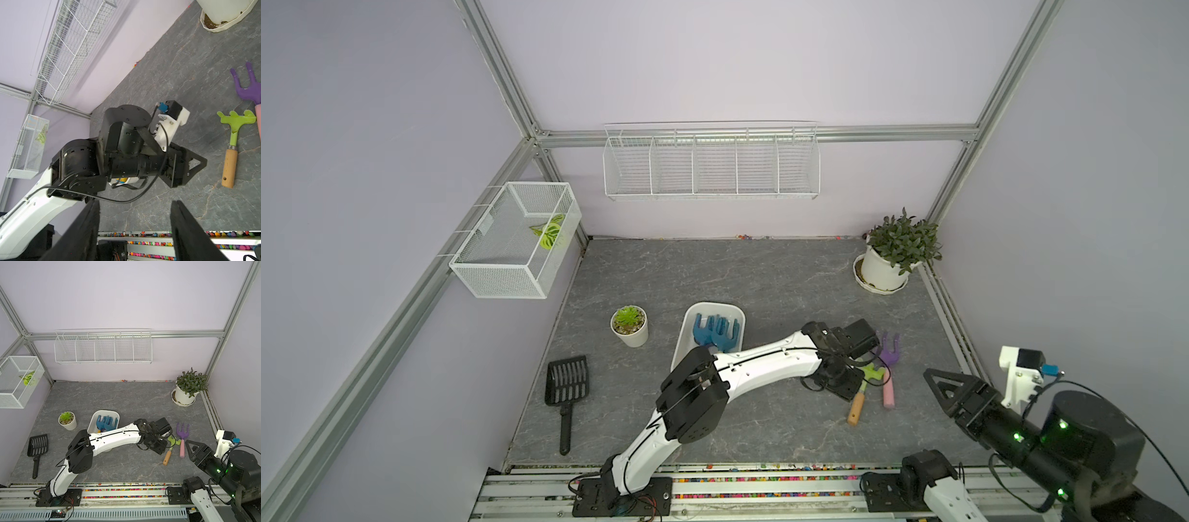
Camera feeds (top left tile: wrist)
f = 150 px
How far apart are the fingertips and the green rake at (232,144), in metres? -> 0.34
